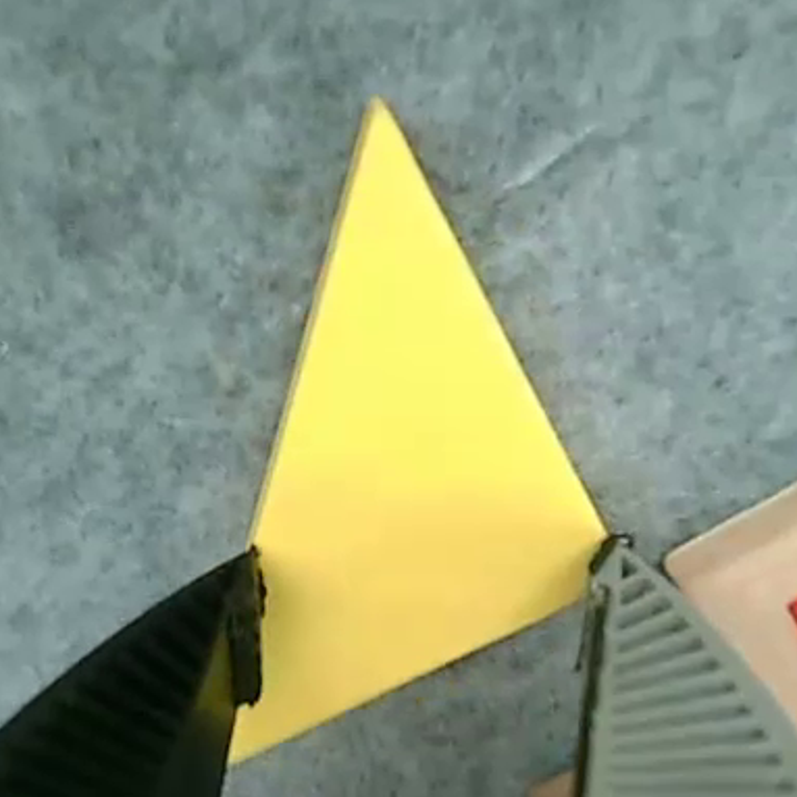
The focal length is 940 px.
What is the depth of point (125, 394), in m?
0.122
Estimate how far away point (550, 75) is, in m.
0.106
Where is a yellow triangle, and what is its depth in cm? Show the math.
Location: (425, 525)
Edges: (283, 423), (592, 507)
Size in pixels = √((592 − 283)² + (507 − 423)²) = 320 px
Real size ≈ 4.2 cm
Distance from the camera = focal length × real size ÷ size in pixels = 940 × 4.2 ÷ 320 = 12.3 cm
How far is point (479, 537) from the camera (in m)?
0.124
